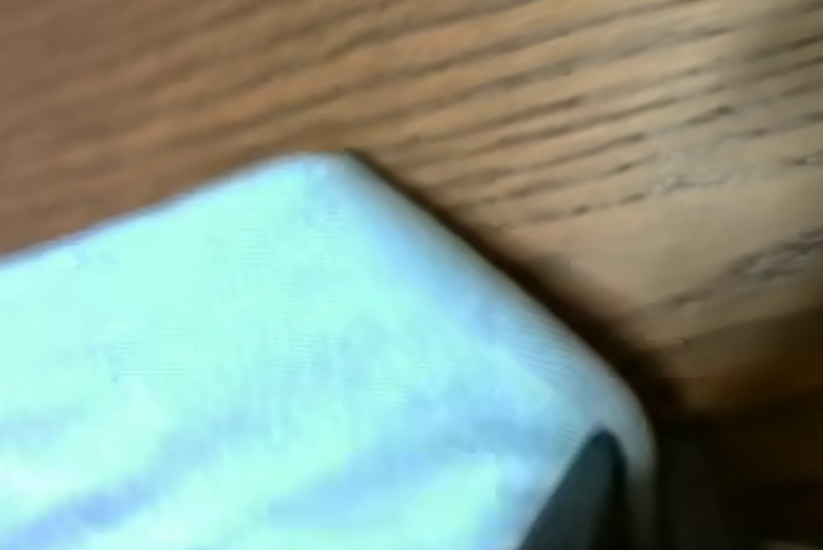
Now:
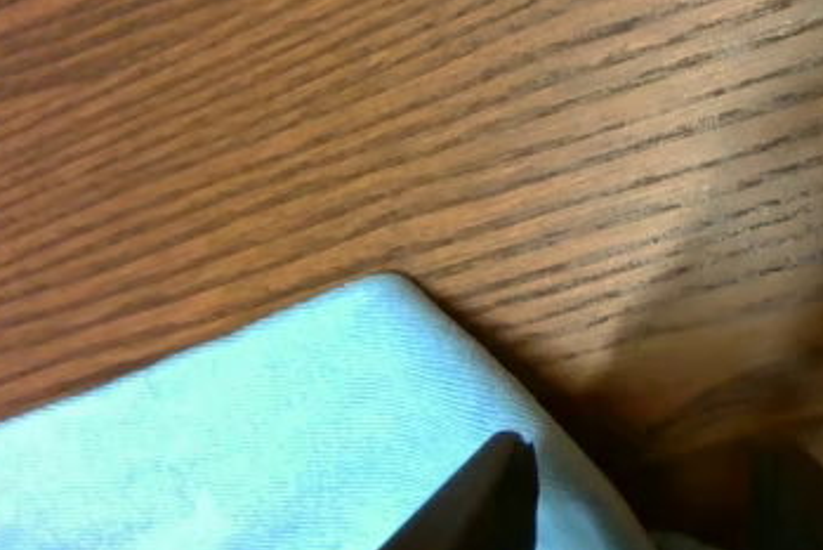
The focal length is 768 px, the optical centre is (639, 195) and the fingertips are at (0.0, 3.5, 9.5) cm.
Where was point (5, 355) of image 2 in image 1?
out of view
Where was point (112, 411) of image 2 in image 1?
[35, 284]
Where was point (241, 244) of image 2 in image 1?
[200, 63]
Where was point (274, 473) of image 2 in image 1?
[216, 365]
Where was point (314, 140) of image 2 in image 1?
out of view
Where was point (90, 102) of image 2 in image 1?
out of view
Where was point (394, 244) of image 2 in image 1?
[379, 68]
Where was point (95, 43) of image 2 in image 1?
out of view
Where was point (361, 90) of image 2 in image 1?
out of view
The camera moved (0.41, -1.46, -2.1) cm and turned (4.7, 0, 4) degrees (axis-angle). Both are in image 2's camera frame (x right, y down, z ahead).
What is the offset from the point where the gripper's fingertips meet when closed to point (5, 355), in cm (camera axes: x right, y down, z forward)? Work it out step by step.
In image 1: out of view, so can't triangulate
Estimated depth ≈ 15.4 cm
Right of the camera ≈ -12.9 cm
Down from the camera ≈ 3.3 cm
Offset = (right, down, depth) − fingertips = (-12.9, 3.3, 15.4) − (0.0, 3.5, 9.5) = (-12.9, -0.2, 5.9) cm
Between the fingers? no
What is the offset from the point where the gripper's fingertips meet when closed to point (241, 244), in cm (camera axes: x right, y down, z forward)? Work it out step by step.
In image 1: (200, 63)
Lens distortion: small
Corrected for the turn = (200, 63) rotated by (-4.7, 0, -4) degrees = (198, 158)
Disparity in y = 158 − 244 = -86 px
Pixels from centre = 158 − 195 = -37 px
Depth = (focal length × move down − pixels from centre × move ahead) / disparity = (768 × (-1.46) − (-37) × (-2.1)) / (-86) = (-1121.28 − 77.7) / (-86) = -1198.98 / (-86) = 13.9 cm
Right of the camera = (x − centre x) × depth / focal length = (241 − 639) × 13.9 / 768 = -7.2 cm
Down from the camera = (y − centre y) × depth / focal length = (244 − 195) × 13.9 / 768 = 0.9 cm
Offset = (right, down, depth) − fingertips = (-7.2, 0.9, 13.9) − (0.0, 3.5, 9.5) = (-7.2, -2.6, 4.4) cm
Between the fingers? no
